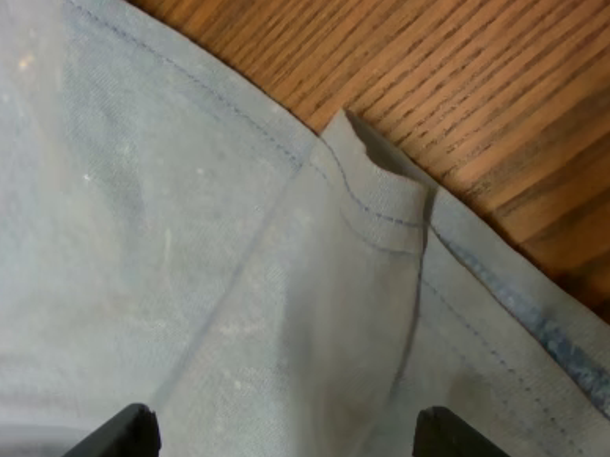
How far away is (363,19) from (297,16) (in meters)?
0.019

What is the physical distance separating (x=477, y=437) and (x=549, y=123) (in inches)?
3.13

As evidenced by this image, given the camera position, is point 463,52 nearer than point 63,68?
Yes

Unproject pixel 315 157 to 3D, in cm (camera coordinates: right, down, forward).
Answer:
(0.3, -1.9, 13.6)

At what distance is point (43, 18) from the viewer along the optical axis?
17.2 cm

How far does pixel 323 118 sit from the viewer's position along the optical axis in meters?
0.144

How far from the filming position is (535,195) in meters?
0.126

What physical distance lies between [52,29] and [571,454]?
197 mm

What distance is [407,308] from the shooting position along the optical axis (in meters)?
0.129

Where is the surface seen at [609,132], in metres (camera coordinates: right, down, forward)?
(0.069, -0.022, 0.119)

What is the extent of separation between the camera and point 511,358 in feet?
0.400

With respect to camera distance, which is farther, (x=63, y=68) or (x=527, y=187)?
(x=63, y=68)

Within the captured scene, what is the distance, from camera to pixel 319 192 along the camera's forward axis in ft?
0.437

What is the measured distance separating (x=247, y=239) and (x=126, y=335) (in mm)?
61

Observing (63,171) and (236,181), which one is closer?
(236,181)

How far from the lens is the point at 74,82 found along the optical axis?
0.171 metres

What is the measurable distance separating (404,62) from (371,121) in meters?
0.017

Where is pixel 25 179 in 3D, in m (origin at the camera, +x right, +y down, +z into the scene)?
(-0.104, -0.018, 0.187)

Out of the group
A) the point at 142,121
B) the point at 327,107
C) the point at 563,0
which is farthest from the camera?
the point at 142,121

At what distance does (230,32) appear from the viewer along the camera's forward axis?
15.2cm

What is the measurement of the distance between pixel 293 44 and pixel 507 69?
0.187 feet

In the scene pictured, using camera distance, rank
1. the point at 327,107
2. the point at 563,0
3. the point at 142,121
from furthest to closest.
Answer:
the point at 142,121 > the point at 327,107 > the point at 563,0

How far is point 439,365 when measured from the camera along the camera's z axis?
13.0cm
